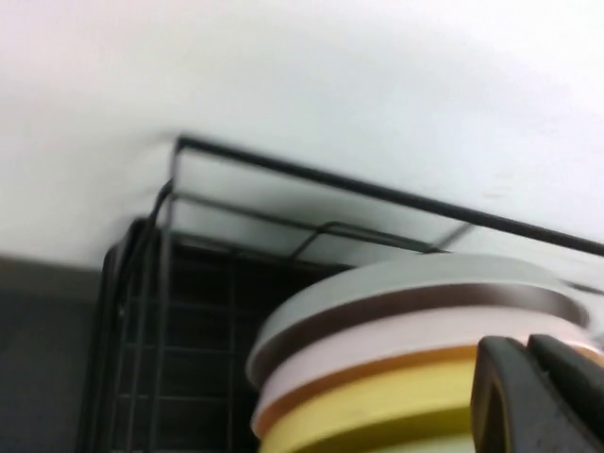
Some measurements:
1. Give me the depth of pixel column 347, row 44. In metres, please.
~0.279 m.
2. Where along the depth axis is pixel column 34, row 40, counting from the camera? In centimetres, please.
~26.9 cm.
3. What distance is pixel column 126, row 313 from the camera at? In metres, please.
~0.373 m.
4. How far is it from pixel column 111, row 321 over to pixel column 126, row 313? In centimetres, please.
~1.2 cm.
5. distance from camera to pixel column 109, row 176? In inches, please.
~14.3 in.
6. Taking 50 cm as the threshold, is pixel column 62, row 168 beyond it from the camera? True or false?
False.
